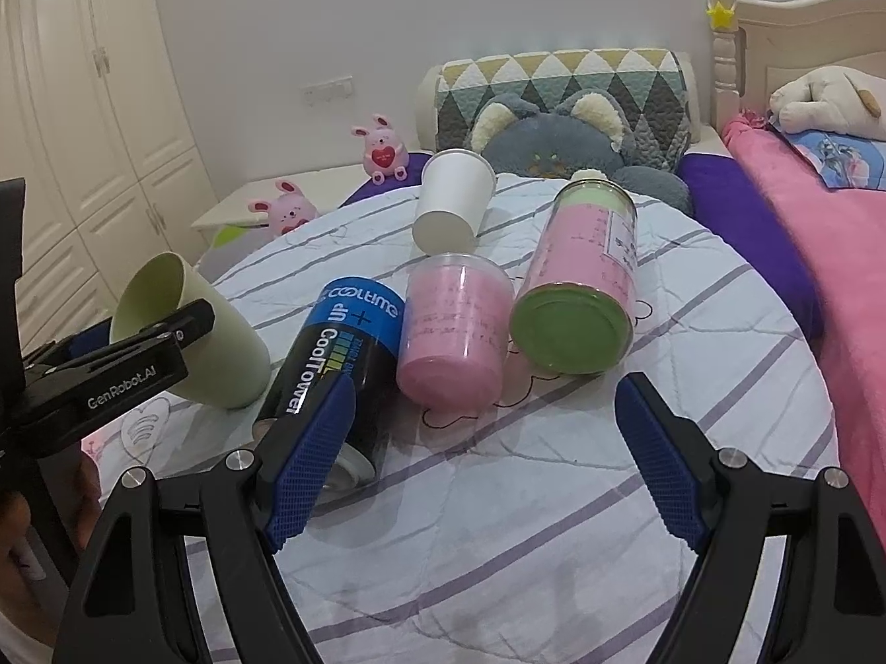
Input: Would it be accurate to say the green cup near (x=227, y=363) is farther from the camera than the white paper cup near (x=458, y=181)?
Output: no
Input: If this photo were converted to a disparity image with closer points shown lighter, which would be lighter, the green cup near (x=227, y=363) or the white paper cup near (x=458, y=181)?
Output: the green cup
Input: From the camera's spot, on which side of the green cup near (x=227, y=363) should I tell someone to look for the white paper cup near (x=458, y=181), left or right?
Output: right
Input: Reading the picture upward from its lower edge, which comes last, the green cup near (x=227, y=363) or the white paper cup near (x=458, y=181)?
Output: the white paper cup
